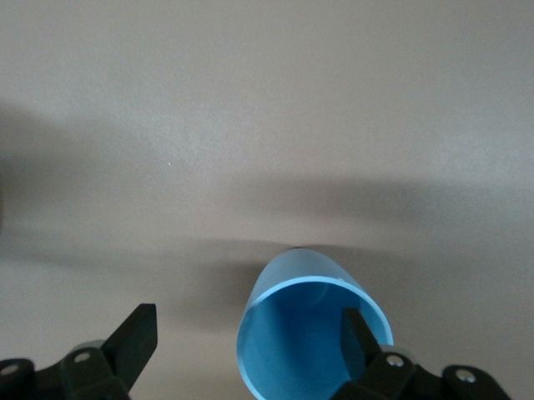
To line the gripper up with the cup, it needs to move 0.9 inches right.
